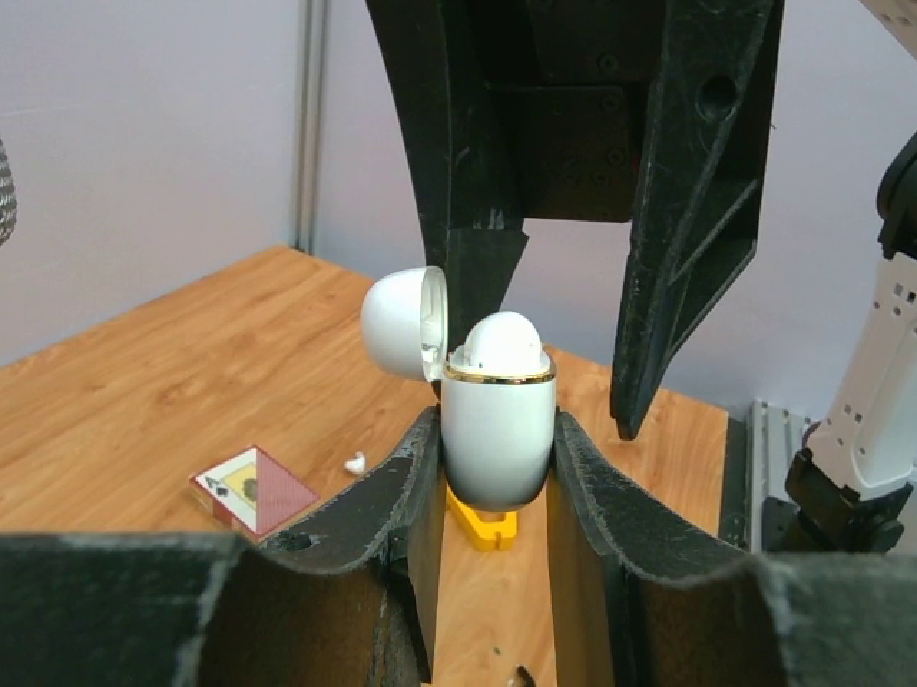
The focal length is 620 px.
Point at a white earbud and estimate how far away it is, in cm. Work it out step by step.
Position in the image: (496, 378)
Edges: (409, 270), (540, 485)
Apparent size = √((540 - 409)² + (485 - 270)²) = 252 px
Physical size ≈ 4.8 cm
Distance from the camera = focal length × physical size / apparent size = 620 × 4.8 / 252 = 11.8 cm
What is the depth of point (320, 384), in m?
0.689
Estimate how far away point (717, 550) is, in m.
0.073
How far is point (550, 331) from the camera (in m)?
0.915
